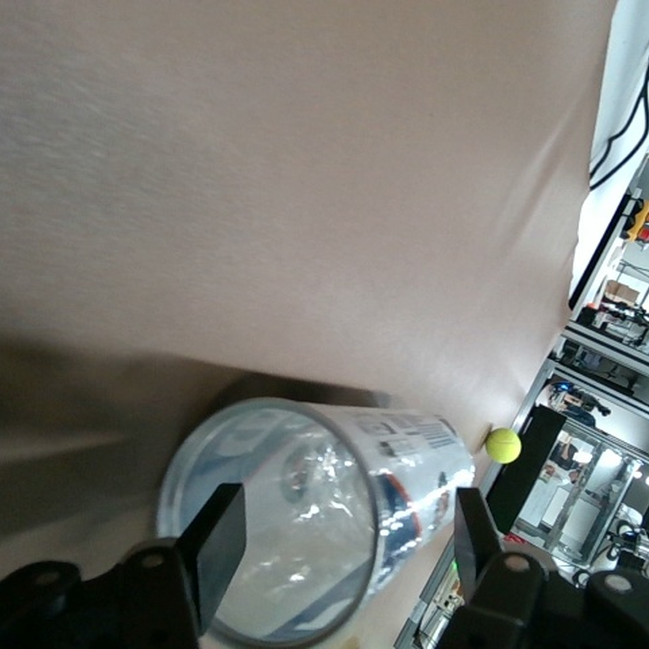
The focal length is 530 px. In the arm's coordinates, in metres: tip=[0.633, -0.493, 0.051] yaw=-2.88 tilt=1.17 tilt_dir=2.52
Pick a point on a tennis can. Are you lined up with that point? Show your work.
Tennis can: pixel (310, 514)
Spot straight below the gripper: (349, 528)
Error right in the image ~ 0.002 m
Error up in the image ~ -0.026 m (measured parallel to the ground, though from here the point appears above the landing spot)
Image right, in the arm's axes = (cos(yaw), sin(yaw)) = (cos(-2.88), sin(-2.88)) = (-0.966, -0.259)
Image up, in the arm's axes = (-sin(yaw), cos(yaw)) = (0.259, -0.966)
Move = error right * image right + error up * image up = 0.002 * (-0.966, -0.259) + (-0.026) * (0.259, -0.966) = (-0.009, 0.025) m
Goal = tip + move = (0.633, -0.493) + (-0.009, 0.025) = (0.624, -0.468) m
Distance to move = sqrt((-0.009)**2 + 0.025**2) = 0.027 m
Lined up (within 0.02 m)? 0.027 >= 0.02, so no
